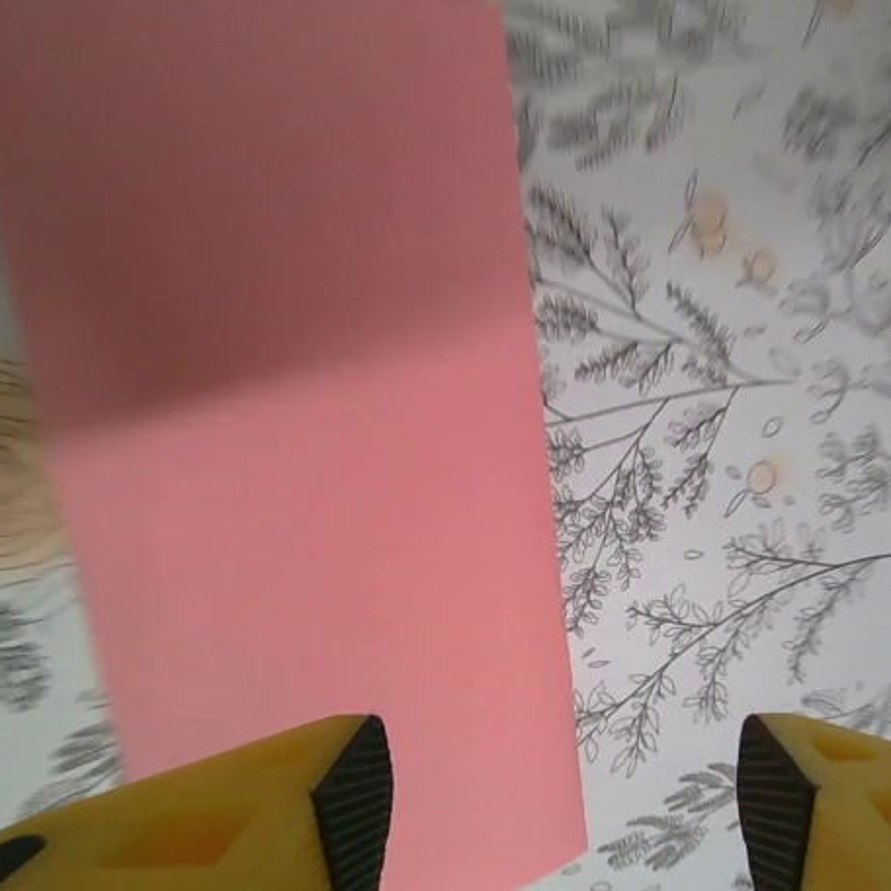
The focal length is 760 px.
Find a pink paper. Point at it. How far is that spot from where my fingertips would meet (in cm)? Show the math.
Where the fingertips would meet: pixel (564, 748), depth ~ 9.4 cm
Pink paper: pixel (254, 200), depth ~ 14.8 cm
Ahead = object depth - fingertip depth = 14.8 - 9.4 = 5.4 cm
Right of the fingertips ~ -5.9 cm
Down from the fingertips ~ -8.7 cm
Distance = sqrt(ahead**2 + right**2 + down**2) = sqrt(5.4**2 + (-5.9)**2 + (-8.7)**2) = 11.8 cm
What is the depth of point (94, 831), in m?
0.064
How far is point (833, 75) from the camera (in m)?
0.192
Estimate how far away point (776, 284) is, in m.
0.196
